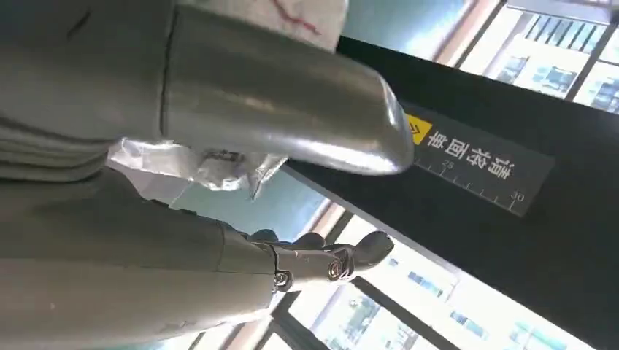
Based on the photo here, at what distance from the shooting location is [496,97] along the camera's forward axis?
24.6 centimetres

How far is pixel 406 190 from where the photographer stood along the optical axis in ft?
0.80

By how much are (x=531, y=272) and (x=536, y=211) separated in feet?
0.13

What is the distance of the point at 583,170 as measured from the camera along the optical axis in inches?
8.16

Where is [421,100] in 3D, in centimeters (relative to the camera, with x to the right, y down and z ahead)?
(9.3, -6.6, 26.7)

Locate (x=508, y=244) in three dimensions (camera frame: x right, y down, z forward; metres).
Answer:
(0.130, 0.044, 0.206)

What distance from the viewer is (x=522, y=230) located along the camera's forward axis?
207 mm

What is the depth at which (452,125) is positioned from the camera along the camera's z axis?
0.25 metres

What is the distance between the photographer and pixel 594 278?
0.18 metres

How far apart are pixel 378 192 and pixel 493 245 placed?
8.7 centimetres

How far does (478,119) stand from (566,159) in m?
0.06

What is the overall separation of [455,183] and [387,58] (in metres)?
0.14

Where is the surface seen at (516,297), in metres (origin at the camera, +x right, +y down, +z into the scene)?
(0.128, 0.075, 0.195)

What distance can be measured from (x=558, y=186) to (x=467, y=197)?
5.6 centimetres

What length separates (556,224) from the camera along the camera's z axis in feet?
0.66

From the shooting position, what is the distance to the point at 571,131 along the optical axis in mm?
219

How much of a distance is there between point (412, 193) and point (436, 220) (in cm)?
2.6

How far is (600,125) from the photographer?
0.703 feet
